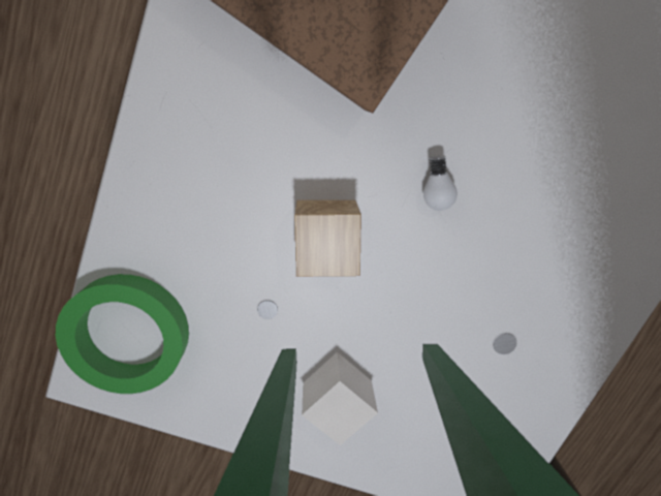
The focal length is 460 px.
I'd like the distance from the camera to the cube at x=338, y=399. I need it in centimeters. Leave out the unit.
40.1
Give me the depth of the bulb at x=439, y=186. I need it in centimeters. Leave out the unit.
36.8
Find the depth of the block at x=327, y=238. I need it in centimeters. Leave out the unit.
35.1
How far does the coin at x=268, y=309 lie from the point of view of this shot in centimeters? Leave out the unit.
42.2
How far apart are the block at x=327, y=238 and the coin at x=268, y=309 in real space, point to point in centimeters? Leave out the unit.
11.0
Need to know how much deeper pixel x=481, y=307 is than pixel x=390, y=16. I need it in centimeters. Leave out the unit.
13.0
